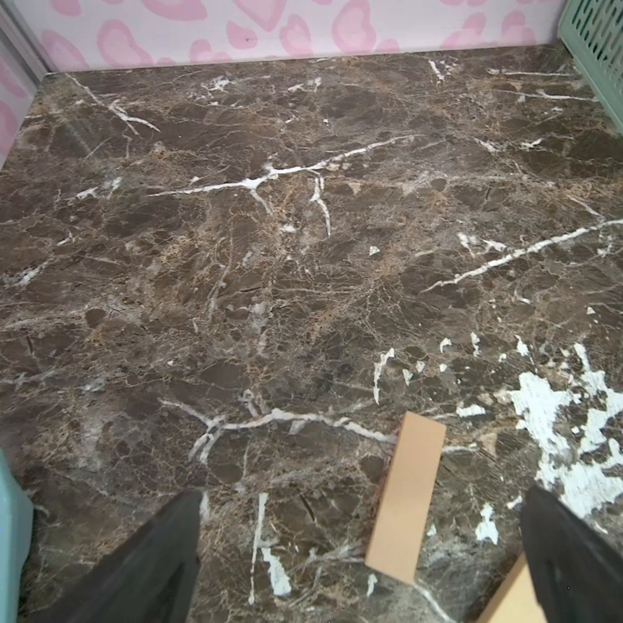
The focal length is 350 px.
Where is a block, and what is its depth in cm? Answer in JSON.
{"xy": [402, 515], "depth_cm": 21.3}
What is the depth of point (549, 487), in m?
0.232
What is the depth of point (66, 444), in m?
0.240
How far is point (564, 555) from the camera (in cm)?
8.0
